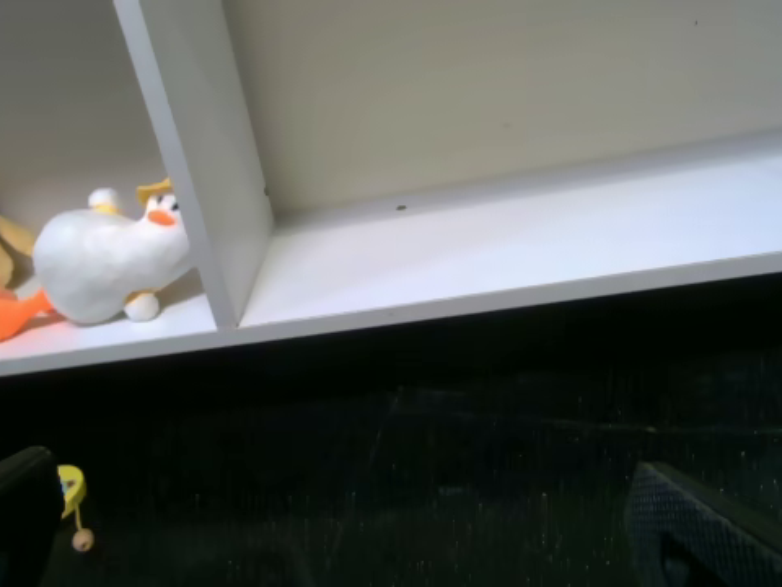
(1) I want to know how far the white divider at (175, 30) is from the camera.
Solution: ~11.5 inches
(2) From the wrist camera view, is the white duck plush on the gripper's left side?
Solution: yes
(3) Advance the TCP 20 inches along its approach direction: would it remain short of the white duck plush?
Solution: no
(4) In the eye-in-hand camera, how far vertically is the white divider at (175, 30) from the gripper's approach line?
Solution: up by 2.7 inches
